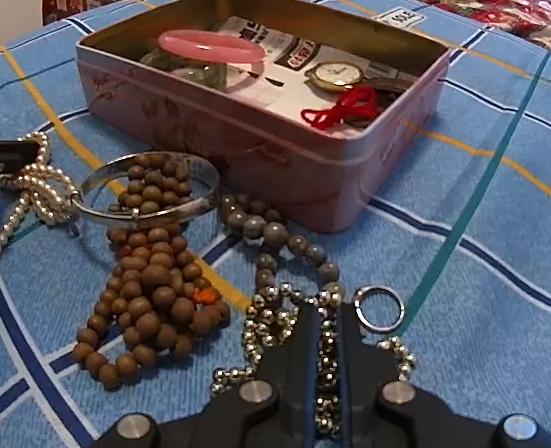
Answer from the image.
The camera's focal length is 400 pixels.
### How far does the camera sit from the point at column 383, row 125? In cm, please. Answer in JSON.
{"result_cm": 14.6}

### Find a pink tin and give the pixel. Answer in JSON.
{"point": [265, 157]}

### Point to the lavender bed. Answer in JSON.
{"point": null}

